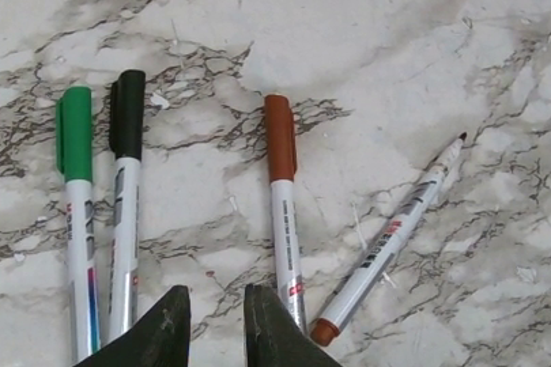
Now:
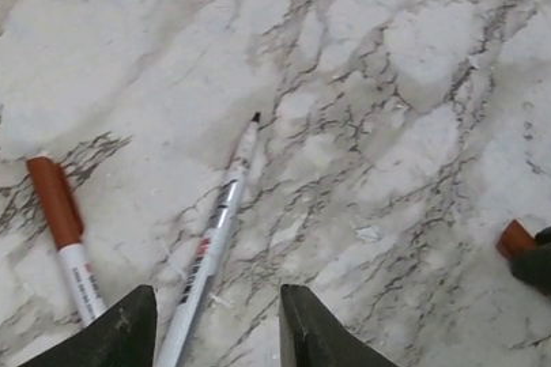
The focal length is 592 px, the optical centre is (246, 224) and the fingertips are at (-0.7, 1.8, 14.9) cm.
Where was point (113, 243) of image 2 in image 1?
[314, 194]
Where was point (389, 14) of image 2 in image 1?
out of view
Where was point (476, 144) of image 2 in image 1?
out of view
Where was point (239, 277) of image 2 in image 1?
[409, 266]
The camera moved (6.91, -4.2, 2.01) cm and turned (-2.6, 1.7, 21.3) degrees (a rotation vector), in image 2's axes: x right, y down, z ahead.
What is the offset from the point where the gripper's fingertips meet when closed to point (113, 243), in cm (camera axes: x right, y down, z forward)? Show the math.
Match in image 1: (314, 194)
Lens distortion: small
Corrected for the turn = (314, 194) rotated by (2.6, -1.7, -21.3) degrees = (276, 148)
Disparity in x = 276 − 113 = 163 px
Pixels from centre = 276 − 246 = 30 px
Depth = (focal length × move right − pixels from centre × move ahead) ÷ disparity = (592 × 6.91 − 30 × 2.01) ÷ 163 = (4090.72 − 60.3) ÷ 163 = 4030.42 ÷ 163 = 24.7 cm
Right of the camera = (x − centre x) × depth ÷ focal length = (113 − 246) × 24.7 ÷ 592 = -5.5 cm
Down from the camera = (y − centre y) × depth ÷ focal length = (243 − 224) × 24.7 ÷ 592 = 0.8 cm
From the fingertips = (right, down, depth) − fingertips = (-5.5, 0.8, 24.7) − (-0.7, 1.8, 14.9) = (-4.8, -1.0, 9.8) cm
Between the fingers? no
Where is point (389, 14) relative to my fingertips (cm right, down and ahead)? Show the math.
Match in image 1: out of view, so can't triangulate
Estimated depth ≈ 31.6 cm
Right of the camera = (x − centre x) × depth ÷ focal length = (389 − 246) × 31.6 ÷ 592 = 7.6 cm
Down from the camera = (y − centre y) × depth ÷ focal length = (14 − 224) × 31.6 ÷ 592 = -11.2 cm
From the fingertips = (right, down, depth) − fingertips = (7.6, -11.2, 31.6) − (-0.7, 1.8, 14.9) = (8.3, -13.0, 16.7) cm
Between the fingers? no
